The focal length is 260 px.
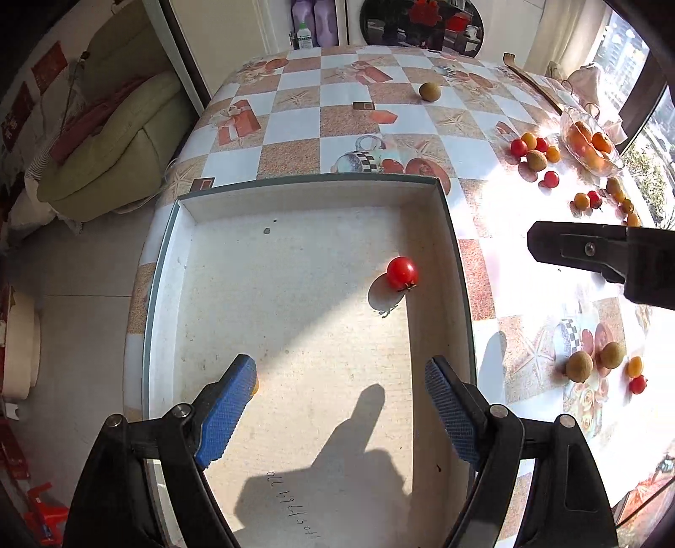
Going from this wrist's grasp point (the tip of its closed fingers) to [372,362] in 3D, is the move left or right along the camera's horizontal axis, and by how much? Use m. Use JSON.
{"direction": "right", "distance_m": 0.021}

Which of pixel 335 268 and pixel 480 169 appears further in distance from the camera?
pixel 480 169

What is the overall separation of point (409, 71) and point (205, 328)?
1.424 feet

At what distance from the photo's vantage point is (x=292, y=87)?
28.4 cm

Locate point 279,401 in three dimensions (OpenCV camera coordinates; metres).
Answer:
(-0.039, 0.074, 0.155)

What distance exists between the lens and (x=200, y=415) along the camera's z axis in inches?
2.70

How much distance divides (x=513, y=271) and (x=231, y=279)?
0.738ft

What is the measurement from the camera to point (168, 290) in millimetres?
168

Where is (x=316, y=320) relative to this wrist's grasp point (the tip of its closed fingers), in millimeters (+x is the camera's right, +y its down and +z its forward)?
(-16, -13, 42)

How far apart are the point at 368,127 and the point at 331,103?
2.80 inches

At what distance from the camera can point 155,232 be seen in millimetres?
209

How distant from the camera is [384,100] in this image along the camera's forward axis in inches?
10.21

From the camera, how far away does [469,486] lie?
10.2 cm

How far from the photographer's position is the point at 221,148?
24.2 cm

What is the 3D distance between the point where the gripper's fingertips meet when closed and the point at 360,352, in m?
0.04

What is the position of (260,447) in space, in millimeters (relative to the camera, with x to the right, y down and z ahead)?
(-53, 107, 145)

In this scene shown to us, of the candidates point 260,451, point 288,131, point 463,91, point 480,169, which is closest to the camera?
point 260,451

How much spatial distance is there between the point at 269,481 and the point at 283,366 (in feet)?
0.28

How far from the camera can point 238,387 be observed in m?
0.09

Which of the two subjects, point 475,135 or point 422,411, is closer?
point 422,411

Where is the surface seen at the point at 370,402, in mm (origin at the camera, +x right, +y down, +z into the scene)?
(19, 73, 153)

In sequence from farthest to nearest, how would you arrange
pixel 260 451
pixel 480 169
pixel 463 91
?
pixel 463 91, pixel 480 169, pixel 260 451

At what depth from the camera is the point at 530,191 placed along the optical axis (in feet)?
0.67

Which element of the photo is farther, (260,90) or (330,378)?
(260,90)

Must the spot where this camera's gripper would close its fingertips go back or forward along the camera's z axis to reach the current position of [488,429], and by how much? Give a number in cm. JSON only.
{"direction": "back", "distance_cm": 6.8}

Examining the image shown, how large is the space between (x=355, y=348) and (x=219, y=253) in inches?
5.16

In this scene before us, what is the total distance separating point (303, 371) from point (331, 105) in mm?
292
